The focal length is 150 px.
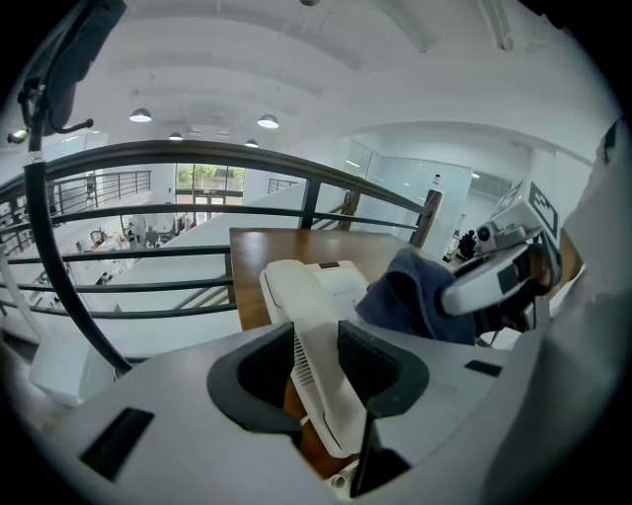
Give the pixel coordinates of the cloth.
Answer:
(409, 295)

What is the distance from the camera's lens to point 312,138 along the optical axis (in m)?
3.96

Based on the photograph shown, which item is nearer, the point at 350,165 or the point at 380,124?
the point at 380,124

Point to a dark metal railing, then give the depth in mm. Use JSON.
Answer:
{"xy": [198, 159], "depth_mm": 359}

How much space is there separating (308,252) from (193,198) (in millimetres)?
7997

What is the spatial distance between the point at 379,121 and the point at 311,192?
3138mm

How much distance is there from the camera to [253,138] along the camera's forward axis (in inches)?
191.77

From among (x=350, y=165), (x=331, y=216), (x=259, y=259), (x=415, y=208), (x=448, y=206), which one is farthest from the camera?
(x=350, y=165)

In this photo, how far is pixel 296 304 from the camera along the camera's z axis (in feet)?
0.39

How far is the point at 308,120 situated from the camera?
386.0cm

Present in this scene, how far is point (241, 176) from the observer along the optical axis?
18.405 feet

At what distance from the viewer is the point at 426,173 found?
129.32 inches

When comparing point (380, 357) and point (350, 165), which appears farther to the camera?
point (350, 165)

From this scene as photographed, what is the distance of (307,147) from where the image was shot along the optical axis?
4238 mm

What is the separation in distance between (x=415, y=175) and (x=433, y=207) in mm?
2919

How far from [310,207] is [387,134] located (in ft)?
13.92

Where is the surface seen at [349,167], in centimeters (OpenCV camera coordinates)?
(98.8, -255.2, 409.2)

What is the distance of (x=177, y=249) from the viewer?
0.47 meters

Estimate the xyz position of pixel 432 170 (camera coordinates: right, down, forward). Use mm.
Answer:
(3126, -2207, 3133)

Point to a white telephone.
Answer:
[330, 286]
